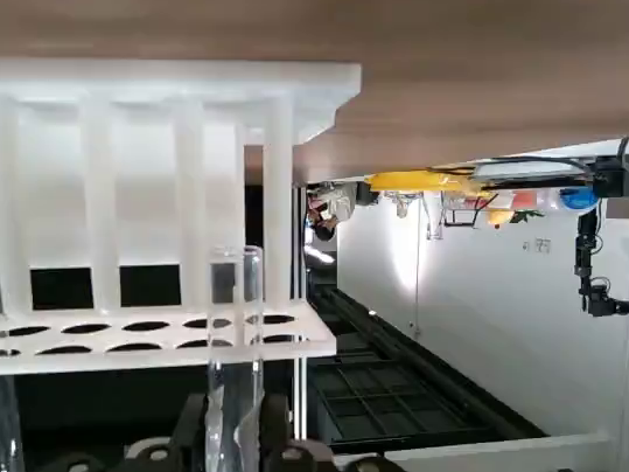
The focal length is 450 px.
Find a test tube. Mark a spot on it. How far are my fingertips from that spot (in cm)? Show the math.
Where the fingertips would meet: at (239, 418), depth ≈ 15.6 cm
Test tube: at (236, 270), depth ≈ 13.5 cm
Ahead = object depth - fingertip depth = 13.5 - 15.6 = -2.1 cm
Right of the fingertips ≈ 0.0 cm
Down from the fingertips ≈ -5.1 cm
Straight-line distance = √(ahead² + right² + down²) = √((-2.1)² + 0.0² + (-5.1)²) = 5.5 cm
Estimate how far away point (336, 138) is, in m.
0.30
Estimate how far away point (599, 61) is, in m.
0.13
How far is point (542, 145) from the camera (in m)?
0.35
